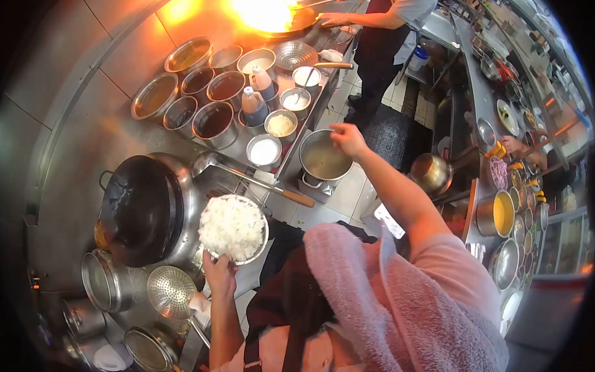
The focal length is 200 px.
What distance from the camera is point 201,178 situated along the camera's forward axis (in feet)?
2.626

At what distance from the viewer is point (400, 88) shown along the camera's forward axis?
1.795m

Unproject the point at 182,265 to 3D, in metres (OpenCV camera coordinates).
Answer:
(-0.473, 0.328, 0.678)

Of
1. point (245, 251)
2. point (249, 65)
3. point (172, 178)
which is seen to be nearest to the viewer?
point (245, 251)

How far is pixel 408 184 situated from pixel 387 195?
5.6 centimetres

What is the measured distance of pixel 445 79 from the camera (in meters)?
1.473

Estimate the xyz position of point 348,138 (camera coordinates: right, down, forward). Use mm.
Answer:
(132, -124, 500)

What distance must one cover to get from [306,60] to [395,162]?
1117mm

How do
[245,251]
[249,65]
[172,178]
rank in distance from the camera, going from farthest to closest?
[249,65] → [172,178] → [245,251]

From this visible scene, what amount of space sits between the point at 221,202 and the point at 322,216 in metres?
1.105

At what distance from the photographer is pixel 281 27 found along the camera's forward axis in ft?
2.878

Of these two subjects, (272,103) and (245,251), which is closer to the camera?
(245,251)

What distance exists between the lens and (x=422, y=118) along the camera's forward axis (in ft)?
5.509

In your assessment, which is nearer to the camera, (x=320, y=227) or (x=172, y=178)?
(x=320, y=227)

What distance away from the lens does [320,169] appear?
3.351 ft

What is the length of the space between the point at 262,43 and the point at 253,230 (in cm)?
100.3

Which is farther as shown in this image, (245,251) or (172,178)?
(172,178)

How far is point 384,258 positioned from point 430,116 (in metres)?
1.982

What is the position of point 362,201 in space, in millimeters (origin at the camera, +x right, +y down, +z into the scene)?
(501, 121, 1487)

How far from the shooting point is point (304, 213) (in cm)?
149.4

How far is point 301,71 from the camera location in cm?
74.5

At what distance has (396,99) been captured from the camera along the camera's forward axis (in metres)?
1.752

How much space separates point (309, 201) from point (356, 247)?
394 mm
